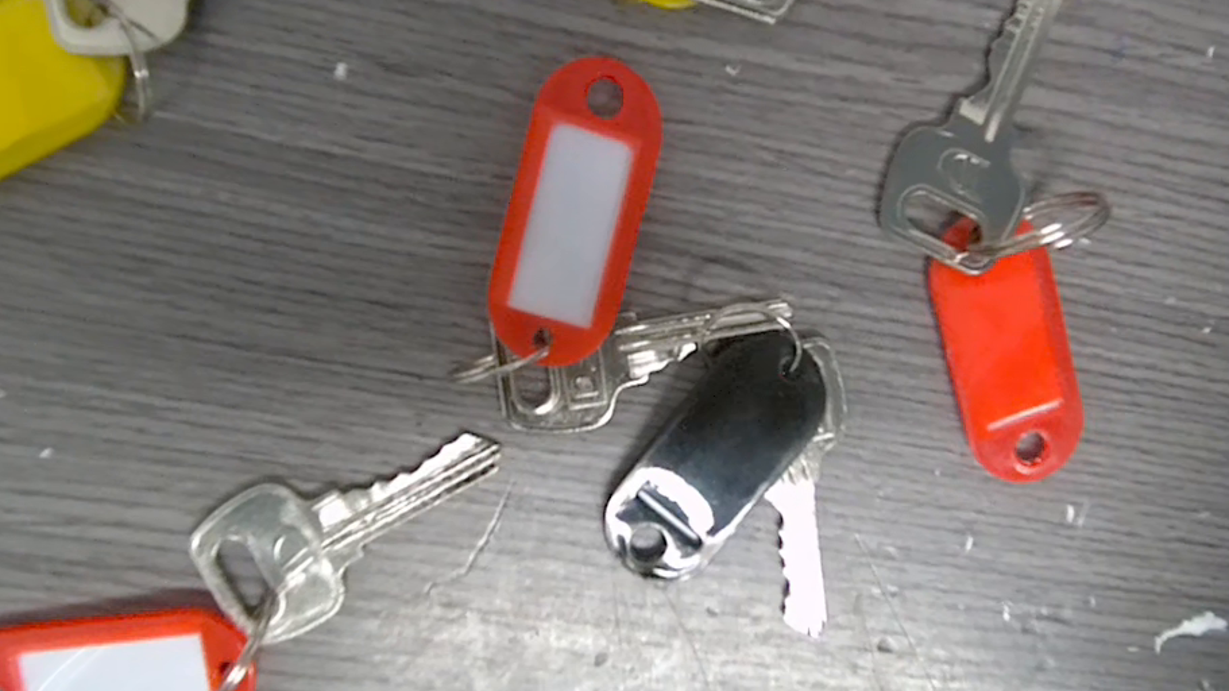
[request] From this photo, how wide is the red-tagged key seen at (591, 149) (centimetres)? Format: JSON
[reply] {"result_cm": 2.1}
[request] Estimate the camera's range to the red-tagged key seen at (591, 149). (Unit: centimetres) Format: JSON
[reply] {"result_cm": 14.9}
